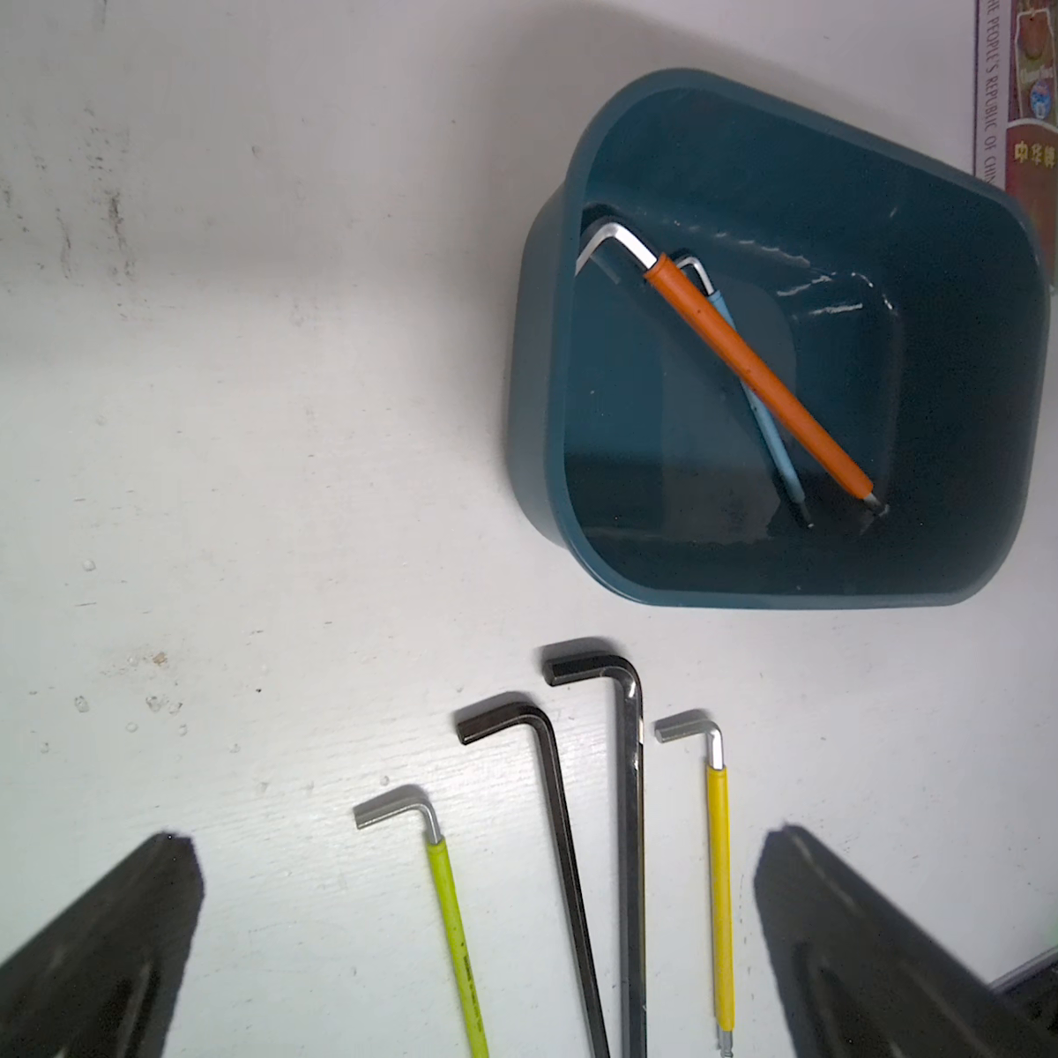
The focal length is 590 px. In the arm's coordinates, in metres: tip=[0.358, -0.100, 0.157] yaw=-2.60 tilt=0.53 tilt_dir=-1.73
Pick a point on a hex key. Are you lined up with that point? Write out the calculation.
Hex key: pixel (488, 721)
Going straight down, the gripper lands at: (351, 631)
Error right in the picture ≈ 0.056 m
Error up in the picture ≈ -0.041 m
Picture right, in the arm's axes = (cos(yaw), sin(yaw)) = (cos(-2.60), sin(-2.60)) = (-0.857, -0.516)
Picture up, in the arm's axes = (-sin(yaw), cos(yaw)) = (0.516, -0.857)
Move = error right × picture right + error up × picture up = 0.056 × (-0.857, -0.516) + (-0.041) × (0.516, -0.857) = (-0.069, 0.006) m
Target = tip + move = (0.358, -0.100) + (-0.069, 0.006) = (0.289, -0.094) m
Distance to move = √((-0.069)² + 0.006²) = 0.069 m
Lined up (within 0.02 m)? 0.069 ≥ 0.02, so no
